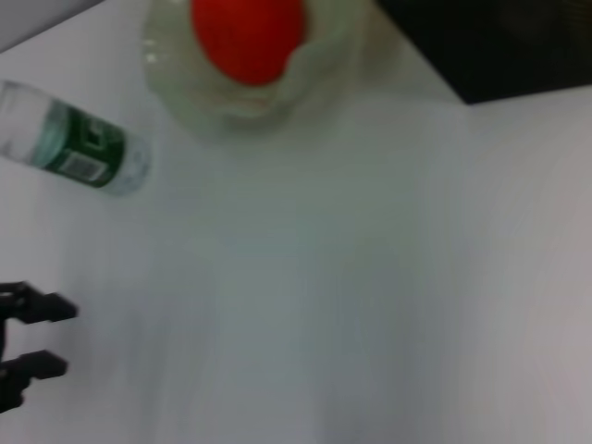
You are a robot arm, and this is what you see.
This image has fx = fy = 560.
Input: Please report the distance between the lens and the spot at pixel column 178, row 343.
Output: Roughly 42cm from the viewpoint.
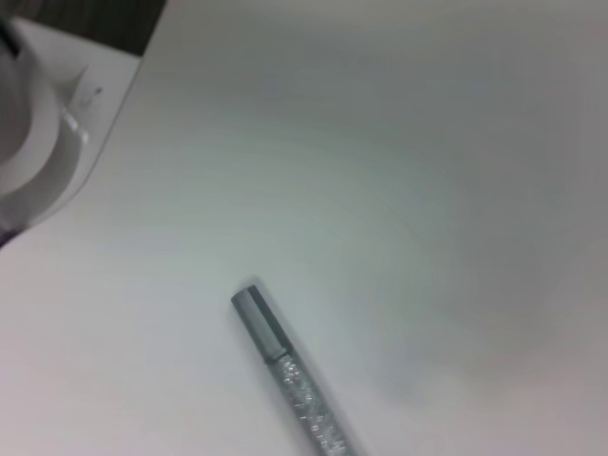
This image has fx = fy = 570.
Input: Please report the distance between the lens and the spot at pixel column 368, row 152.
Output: Roughly 28cm from the viewpoint.
